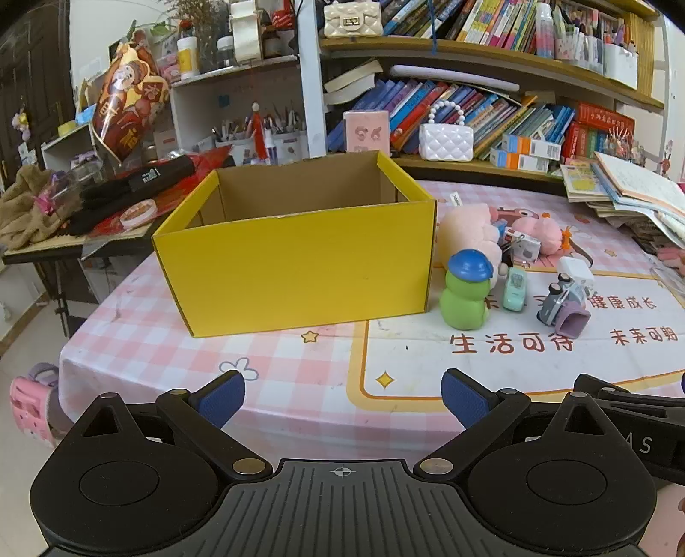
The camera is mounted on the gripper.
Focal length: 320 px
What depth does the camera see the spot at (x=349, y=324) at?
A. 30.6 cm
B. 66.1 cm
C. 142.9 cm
A
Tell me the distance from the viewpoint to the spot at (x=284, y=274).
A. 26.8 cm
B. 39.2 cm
A
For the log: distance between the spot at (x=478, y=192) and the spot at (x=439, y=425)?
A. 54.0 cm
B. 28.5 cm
A
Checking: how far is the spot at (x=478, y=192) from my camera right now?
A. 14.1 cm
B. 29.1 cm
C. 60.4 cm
C
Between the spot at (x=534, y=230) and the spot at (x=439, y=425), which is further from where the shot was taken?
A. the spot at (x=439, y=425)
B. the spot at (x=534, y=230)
B
